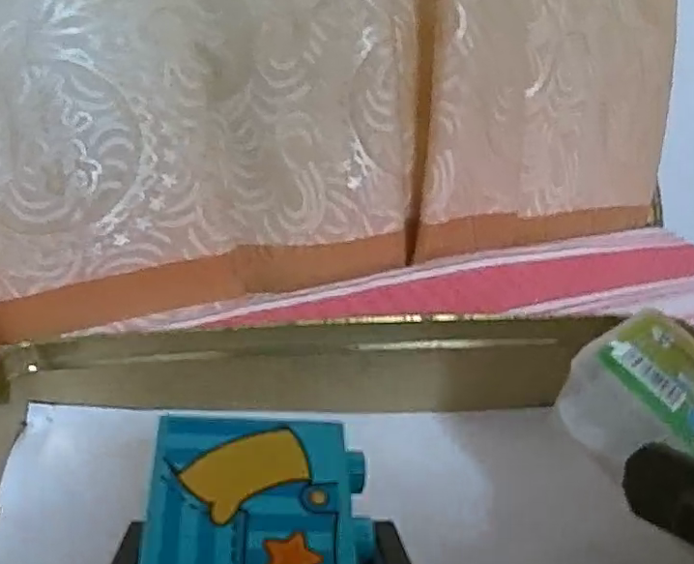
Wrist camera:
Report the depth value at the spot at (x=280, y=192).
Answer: From the viewpoint of this photo, the spot at (x=280, y=192) is 34.5 cm away.
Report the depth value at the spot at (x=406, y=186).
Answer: From the viewpoint of this photo, the spot at (x=406, y=186) is 36.8 cm away.
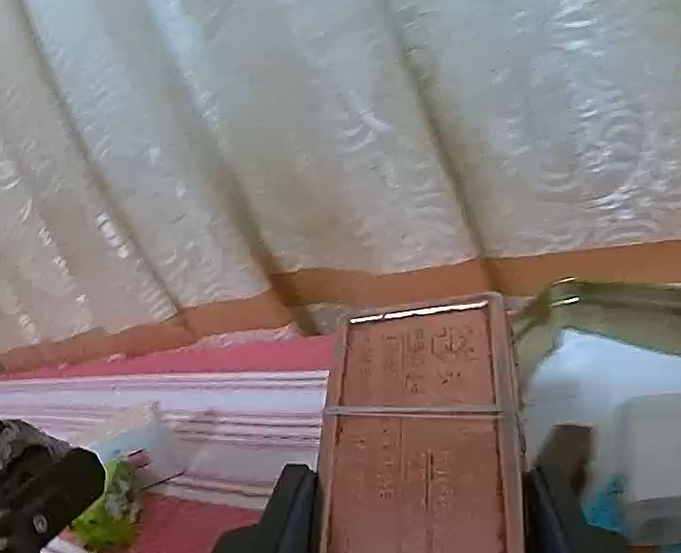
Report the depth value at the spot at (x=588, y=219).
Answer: From the viewpoint of this photo, the spot at (x=588, y=219) is 33.1 cm away.
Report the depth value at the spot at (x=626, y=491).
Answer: From the viewpoint of this photo, the spot at (x=626, y=491) is 14.4 cm away.
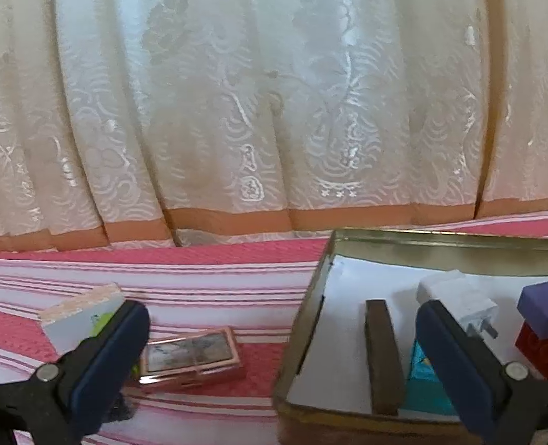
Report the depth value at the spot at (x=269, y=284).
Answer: From the viewpoint of this photo, the spot at (x=269, y=284) is 31.3 cm away.
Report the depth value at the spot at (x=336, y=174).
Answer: From the viewpoint of this photo, the spot at (x=336, y=174) is 37.2 cm away.
